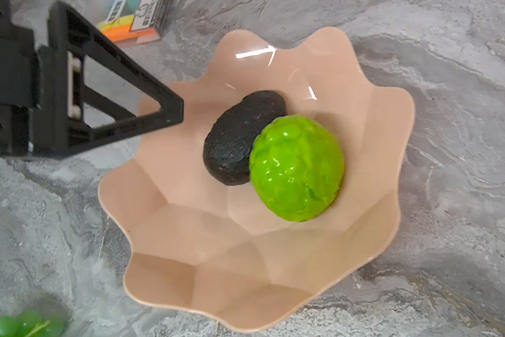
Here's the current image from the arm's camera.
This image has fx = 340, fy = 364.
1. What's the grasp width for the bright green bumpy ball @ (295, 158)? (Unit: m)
roughly 0.072 m
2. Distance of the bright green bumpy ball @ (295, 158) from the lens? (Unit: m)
roughly 0.241 m
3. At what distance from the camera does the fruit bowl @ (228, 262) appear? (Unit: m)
roughly 0.282 m
